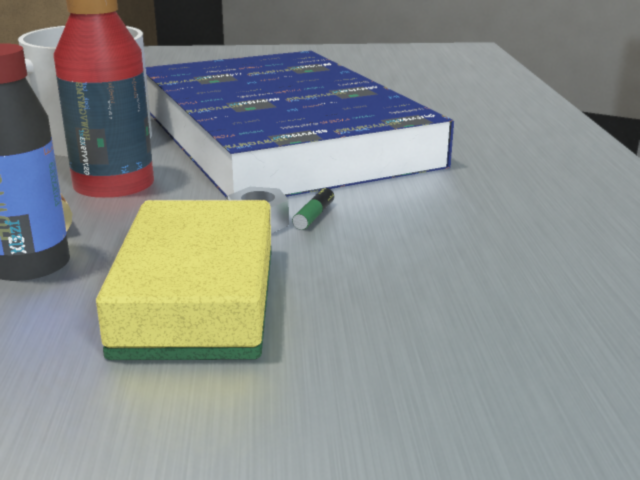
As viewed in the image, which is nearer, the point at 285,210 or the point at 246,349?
the point at 246,349

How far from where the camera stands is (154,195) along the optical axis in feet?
1.675

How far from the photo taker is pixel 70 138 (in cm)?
49.7

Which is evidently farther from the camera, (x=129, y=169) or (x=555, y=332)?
(x=129, y=169)

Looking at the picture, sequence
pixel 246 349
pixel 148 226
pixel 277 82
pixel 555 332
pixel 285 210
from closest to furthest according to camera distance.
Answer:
1. pixel 246 349
2. pixel 555 332
3. pixel 148 226
4. pixel 285 210
5. pixel 277 82

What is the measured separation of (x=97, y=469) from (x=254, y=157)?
251 mm

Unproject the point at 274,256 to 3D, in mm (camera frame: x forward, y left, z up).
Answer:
(433, 25, -9)

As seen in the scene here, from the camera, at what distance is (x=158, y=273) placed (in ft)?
1.143

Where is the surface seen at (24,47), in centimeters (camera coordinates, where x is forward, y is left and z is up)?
(55.5, 21.0, 13.7)

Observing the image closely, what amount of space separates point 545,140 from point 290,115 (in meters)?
0.207

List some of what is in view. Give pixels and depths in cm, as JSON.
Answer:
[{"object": "bottle", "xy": [103, 102], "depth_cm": 48.0}, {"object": "battery", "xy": [313, 208], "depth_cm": 46.9}]

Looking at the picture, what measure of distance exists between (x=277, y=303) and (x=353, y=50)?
57.1 cm

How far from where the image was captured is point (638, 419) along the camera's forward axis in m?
0.308

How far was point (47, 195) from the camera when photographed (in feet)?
1.310

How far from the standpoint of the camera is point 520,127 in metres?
0.642

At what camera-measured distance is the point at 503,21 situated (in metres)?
3.822

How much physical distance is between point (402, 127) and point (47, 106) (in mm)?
255

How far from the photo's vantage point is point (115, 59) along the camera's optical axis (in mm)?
473
